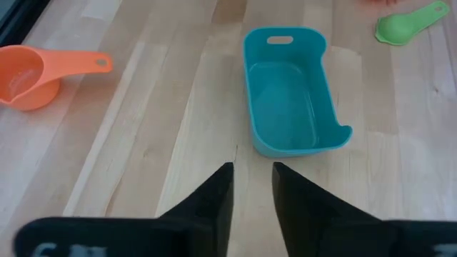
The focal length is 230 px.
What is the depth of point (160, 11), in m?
0.354
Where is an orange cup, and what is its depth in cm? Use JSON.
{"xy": [33, 68], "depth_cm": 28.6}
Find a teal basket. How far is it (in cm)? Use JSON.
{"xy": [297, 129], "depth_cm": 29.6}
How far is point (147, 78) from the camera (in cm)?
30.9
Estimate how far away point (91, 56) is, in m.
0.277
